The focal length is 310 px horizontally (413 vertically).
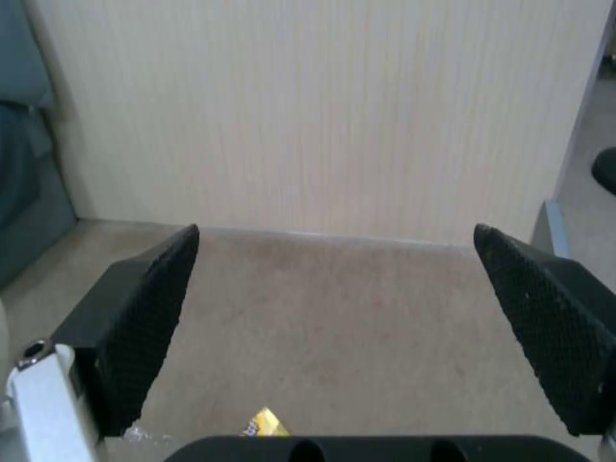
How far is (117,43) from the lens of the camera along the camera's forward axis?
68.5cm

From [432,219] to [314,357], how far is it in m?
0.381

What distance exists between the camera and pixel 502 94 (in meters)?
0.591

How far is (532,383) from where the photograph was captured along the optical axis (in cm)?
50.5

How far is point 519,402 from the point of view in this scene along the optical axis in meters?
0.485

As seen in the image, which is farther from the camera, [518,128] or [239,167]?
[239,167]

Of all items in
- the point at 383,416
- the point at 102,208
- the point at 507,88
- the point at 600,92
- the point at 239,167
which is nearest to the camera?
the point at 383,416

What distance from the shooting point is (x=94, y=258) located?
0.793 metres

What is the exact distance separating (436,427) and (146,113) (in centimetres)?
77.4

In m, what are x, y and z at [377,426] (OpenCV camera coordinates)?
(0.102, 0.218, 0.472)

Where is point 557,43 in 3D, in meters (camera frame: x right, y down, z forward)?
(0.429, -0.246, 0.539)

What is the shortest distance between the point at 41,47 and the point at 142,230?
1.251 feet

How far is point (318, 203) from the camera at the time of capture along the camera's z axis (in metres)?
0.769

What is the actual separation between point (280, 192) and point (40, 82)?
1.850ft

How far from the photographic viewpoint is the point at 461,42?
0.566m

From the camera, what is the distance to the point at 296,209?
0.790 meters

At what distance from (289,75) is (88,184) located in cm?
62.8

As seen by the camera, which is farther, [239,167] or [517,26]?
[239,167]

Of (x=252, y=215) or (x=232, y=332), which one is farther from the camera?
(x=252, y=215)

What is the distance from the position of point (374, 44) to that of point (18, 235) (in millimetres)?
860

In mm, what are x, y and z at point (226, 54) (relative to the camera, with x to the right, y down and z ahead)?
(-173, -280, 655)

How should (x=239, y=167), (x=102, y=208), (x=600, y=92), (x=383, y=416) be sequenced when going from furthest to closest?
(x=600, y=92) → (x=102, y=208) → (x=239, y=167) → (x=383, y=416)

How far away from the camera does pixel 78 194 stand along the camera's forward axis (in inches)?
34.85
